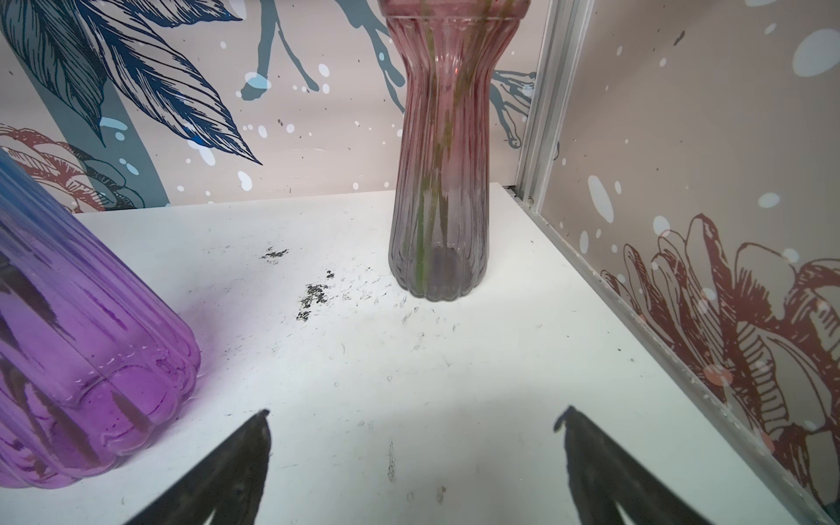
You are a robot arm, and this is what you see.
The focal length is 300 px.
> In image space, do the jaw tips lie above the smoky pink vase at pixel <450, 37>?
no
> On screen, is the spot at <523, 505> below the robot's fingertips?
yes
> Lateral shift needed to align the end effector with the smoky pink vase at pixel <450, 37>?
2.2 centimeters to the right
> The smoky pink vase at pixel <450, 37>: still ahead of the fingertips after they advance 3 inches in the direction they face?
yes
